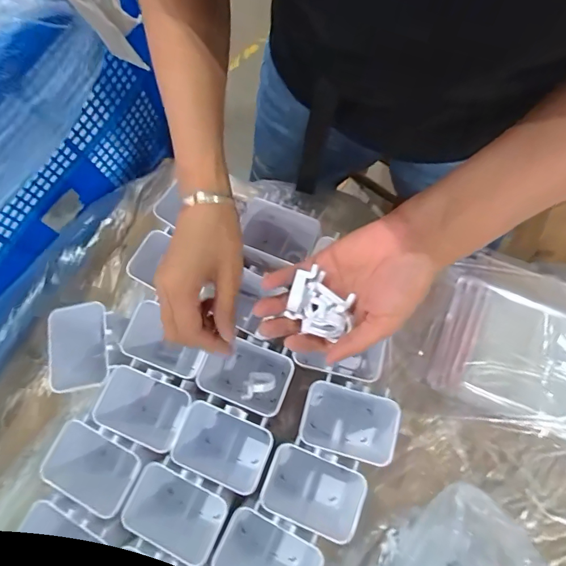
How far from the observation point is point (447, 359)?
0.49 metres

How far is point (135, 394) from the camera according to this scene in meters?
0.49

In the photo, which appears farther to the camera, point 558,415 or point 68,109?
point 68,109

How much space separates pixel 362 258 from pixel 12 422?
1.550 feet

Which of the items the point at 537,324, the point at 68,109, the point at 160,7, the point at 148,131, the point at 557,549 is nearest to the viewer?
the point at 160,7

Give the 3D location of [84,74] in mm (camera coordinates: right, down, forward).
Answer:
(-276, -290, 551)

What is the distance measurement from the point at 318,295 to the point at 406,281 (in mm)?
67

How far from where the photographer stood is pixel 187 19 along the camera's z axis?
304mm

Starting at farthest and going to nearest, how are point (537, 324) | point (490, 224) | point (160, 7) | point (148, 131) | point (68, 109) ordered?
1. point (148, 131)
2. point (68, 109)
3. point (537, 324)
4. point (160, 7)
5. point (490, 224)

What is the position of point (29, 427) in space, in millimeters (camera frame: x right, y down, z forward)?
(-314, 179, 490)

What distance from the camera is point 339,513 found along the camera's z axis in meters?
0.44

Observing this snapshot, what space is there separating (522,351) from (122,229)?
545mm

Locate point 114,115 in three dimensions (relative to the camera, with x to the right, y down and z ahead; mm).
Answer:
(-268, -266, 630)

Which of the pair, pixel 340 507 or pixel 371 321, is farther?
pixel 340 507

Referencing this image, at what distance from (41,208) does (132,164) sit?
0.18 meters

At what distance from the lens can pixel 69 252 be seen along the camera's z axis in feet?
1.73

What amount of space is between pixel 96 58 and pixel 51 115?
0.333 ft

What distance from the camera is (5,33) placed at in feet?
1.41

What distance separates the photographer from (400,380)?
492mm

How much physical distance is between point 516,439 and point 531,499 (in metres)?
0.06

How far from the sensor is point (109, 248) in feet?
1.76

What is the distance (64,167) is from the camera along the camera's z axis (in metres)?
0.60

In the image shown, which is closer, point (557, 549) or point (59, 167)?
point (557, 549)
